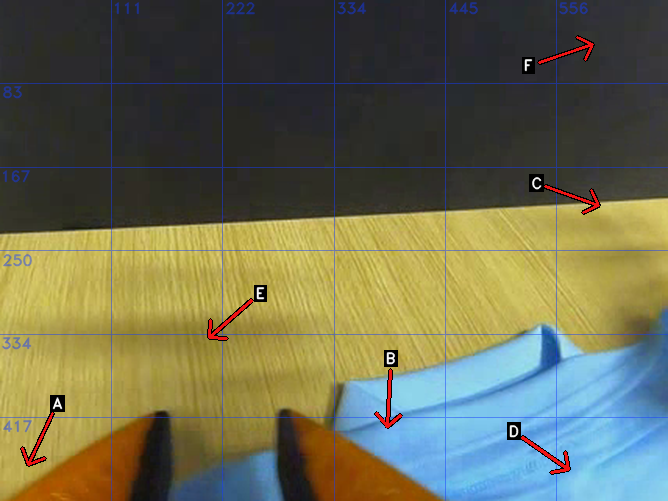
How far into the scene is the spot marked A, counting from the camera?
~169 mm

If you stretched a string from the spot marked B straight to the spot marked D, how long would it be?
~98 mm

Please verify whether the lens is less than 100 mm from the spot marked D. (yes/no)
no

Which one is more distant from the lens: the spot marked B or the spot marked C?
the spot marked C

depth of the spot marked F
~267 mm

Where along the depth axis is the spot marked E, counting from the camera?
~247 mm

